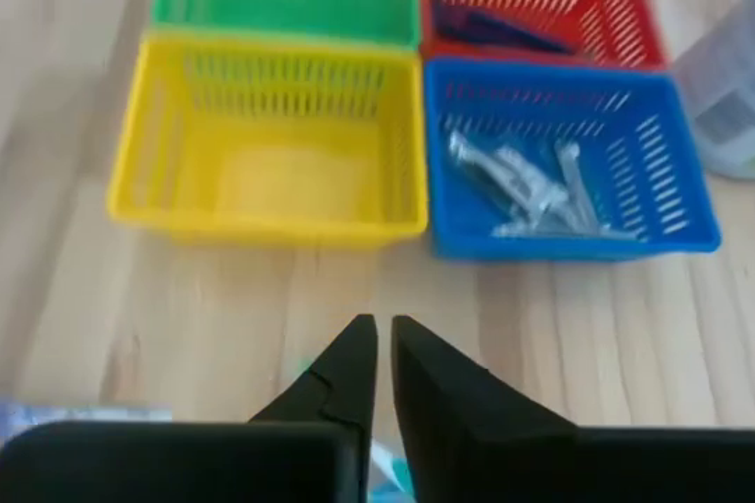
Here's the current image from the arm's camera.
**Not the pixel distance, the real one: how far is the blue tray at x=610, y=109 from the green tray at x=380, y=21, in cm?**
around 17.2cm

**How wide is the blue tray at x=610, y=109 from the gripper's point of view, in cm?**
around 15.0cm

**depth from camera for the blue tray at x=610, y=109
Report lengths in cm.**
around 28.7cm

